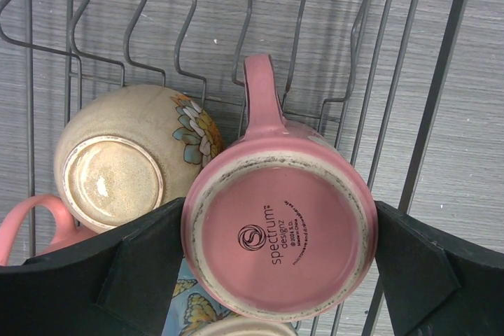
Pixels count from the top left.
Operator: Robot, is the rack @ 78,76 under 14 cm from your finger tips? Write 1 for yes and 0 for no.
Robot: 0
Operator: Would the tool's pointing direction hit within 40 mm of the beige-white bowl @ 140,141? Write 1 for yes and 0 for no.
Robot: 0
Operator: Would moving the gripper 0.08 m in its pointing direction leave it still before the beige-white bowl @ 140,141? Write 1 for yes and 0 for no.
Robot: 0
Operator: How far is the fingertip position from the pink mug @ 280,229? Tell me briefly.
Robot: From the fingertips, the distance to the pink mug @ 280,229 comes to 2.4 cm.
